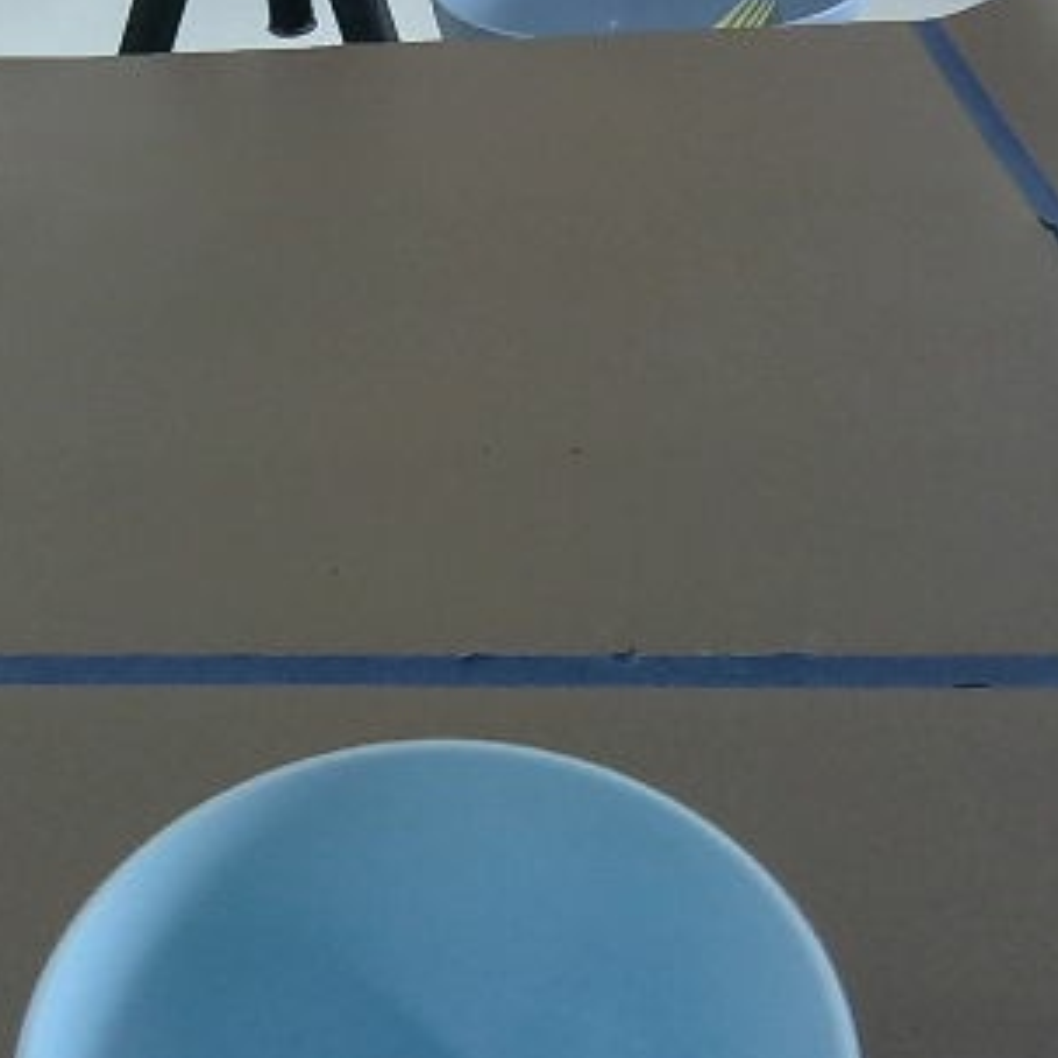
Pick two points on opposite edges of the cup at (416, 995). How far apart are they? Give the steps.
True size ≈ 7.8 cm
Edges: (33, 995), (843, 995)
Size in pixels = 843 - 33 = 810 px
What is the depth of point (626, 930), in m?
0.18
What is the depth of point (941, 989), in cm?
25.1
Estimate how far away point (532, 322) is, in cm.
45.0
